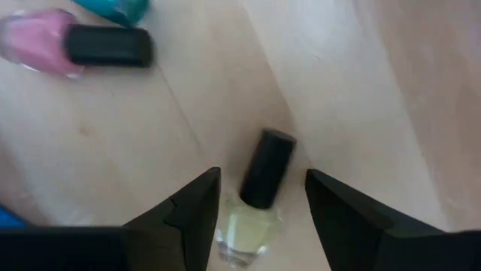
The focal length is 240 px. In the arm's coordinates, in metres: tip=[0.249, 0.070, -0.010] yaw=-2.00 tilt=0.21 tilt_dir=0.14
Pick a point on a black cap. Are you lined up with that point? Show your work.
Black cap: pixel (255, 199)
Where the gripper would land: (263, 177)
Offset right in the picture: about -0.003 m
Offset up in the picture: about -0.007 m
Picture right, in the arm's axes = (cos(yaw), sin(yaw)) = (cos(-2.00), sin(-2.00)) = (-0.416, -0.909)
Picture up, in the arm's axes = (-sin(yaw), cos(yaw)) = (0.909, -0.416)
Move = offset right * picture right + offset up * picture up = -0.003 * (-0.416, -0.909) + (-0.007) * (0.909, -0.416) = (-0.005, 0.006) m
Target = tip + move = (0.249, 0.070) + (-0.005, 0.006) = (0.244, 0.076) m
Length of the move = sqrt((-0.005)^2 + 0.006^2) = 0.008 m
Lined up (within 0.02 m)? 0.008 < 0.02, so yes
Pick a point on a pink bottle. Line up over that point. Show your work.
Pink bottle: pixel (37, 41)
Where the gripper would land: (263, 177)
Offset right in the picture: about -0.090 m
Offset up in the picture: about 0.058 m
Picture right, in the arm's axes = (cos(yaw), sin(yaw)) = (cos(-2.00), sin(-2.00)) = (-0.416, -0.909)
Picture up, in the arm's axes = (-sin(yaw), cos(yaw)) = (0.909, -0.416)
Move = offset right * picture right + offset up * picture up = -0.090 * (-0.416, -0.909) + 0.058 * (0.909, -0.416) = (0.090, 0.058) m
Target = tip + move = (0.249, 0.070) + (0.090, 0.058) = (0.339, 0.128) m
Length of the move = sqrt(0.090^2 + 0.058^2) = 0.107 m
Lined up before the move (within 0.02 m)? 0.107 >= 0.02, so no
